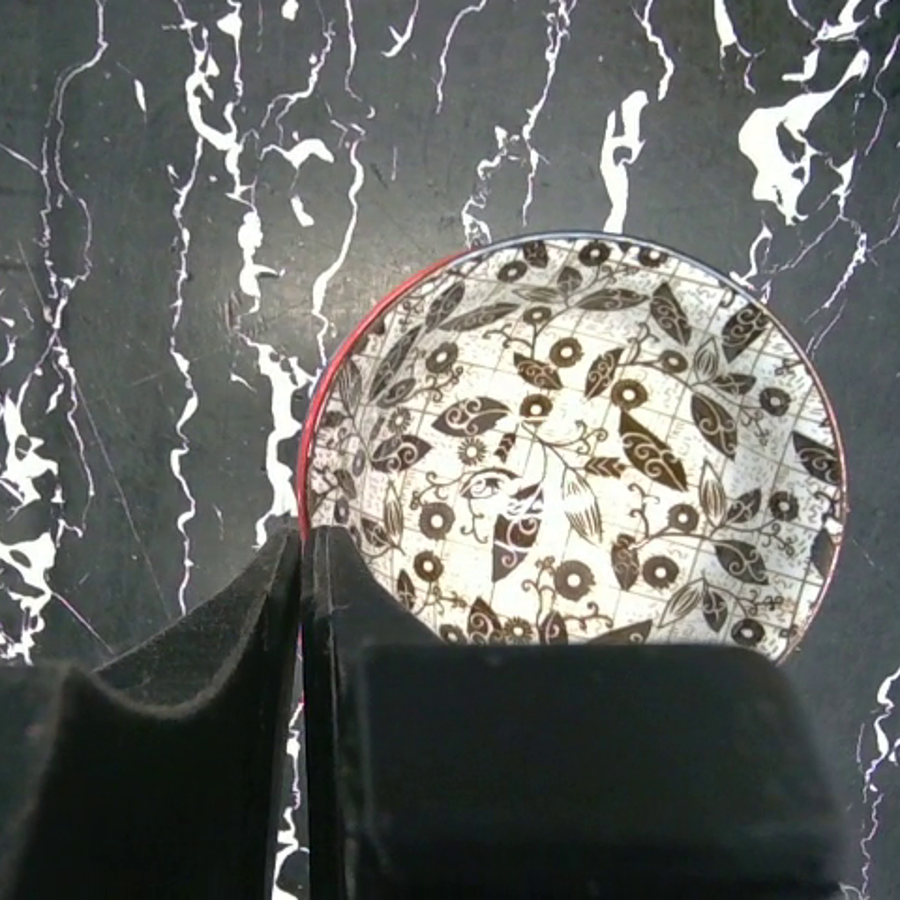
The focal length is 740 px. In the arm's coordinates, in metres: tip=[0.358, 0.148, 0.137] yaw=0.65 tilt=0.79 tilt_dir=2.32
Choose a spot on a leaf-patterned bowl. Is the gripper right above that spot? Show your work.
Leaf-patterned bowl: pixel (570, 441)
Spot straight below the gripper: (314, 521)
Offset right in the picture: about 0.065 m
Offset up in the picture: about 0.016 m
Picture right, in the arm's axes = (cos(yaw), sin(yaw)) = (cos(0.65), sin(0.65)) = (0.796, 0.605)
Picture up, in the arm's axes = (-sin(yaw), cos(yaw)) = (-0.605, 0.796)
Move = offset right * picture right + offset up * picture up = 0.065 * (0.796, 0.605) + 0.016 * (-0.605, 0.796) = (0.042, 0.052) m
Goal = tip + move = (0.358, 0.148) + (0.042, 0.052) = (0.400, 0.200) m
Distance to move = sqrt(0.042^2 + 0.052^2) = 0.067 m
Lined up (within 0.02 m)? 0.067 >= 0.02, so no
